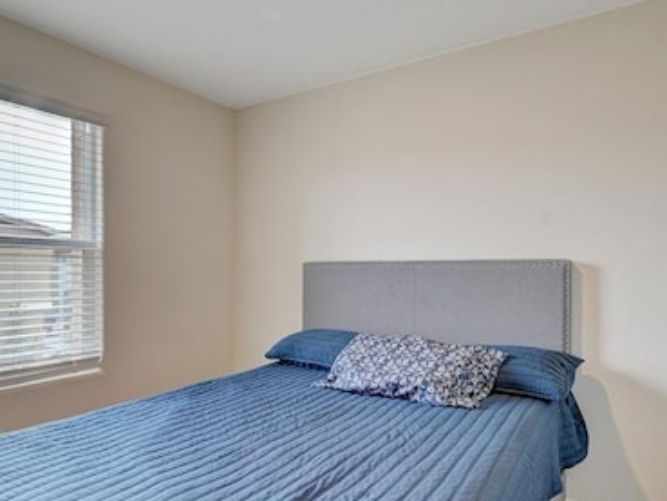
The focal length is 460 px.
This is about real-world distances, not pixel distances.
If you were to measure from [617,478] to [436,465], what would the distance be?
55.8 inches

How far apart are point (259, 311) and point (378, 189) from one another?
4.15ft

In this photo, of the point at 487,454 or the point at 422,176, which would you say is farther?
the point at 422,176

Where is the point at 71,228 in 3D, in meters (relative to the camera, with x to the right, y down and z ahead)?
(-1.41, -0.11, 2.55)

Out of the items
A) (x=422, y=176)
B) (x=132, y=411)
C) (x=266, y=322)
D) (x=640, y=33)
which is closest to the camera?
(x=132, y=411)

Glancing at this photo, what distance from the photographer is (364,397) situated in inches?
78.8

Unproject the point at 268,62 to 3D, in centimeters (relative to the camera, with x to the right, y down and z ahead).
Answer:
(-38, -109, 280)

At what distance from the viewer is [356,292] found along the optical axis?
2810 millimetres

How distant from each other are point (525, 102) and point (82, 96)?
92.3 inches

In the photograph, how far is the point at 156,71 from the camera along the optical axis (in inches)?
114

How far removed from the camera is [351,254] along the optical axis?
2.94m

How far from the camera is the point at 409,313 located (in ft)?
8.56

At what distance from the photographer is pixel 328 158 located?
3.08 meters

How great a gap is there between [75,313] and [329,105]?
197cm

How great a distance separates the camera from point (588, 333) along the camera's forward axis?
2.18 meters

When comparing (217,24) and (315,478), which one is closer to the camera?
(315,478)

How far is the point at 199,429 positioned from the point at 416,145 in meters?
1.92

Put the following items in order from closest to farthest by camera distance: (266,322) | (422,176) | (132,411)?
(132,411), (422,176), (266,322)

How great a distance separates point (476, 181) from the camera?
2520 mm

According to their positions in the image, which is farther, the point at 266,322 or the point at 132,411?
the point at 266,322

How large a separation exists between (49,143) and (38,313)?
875mm

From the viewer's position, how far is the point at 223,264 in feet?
11.2

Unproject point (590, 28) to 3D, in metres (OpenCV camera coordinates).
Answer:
(1.23, -1.06, 2.27)
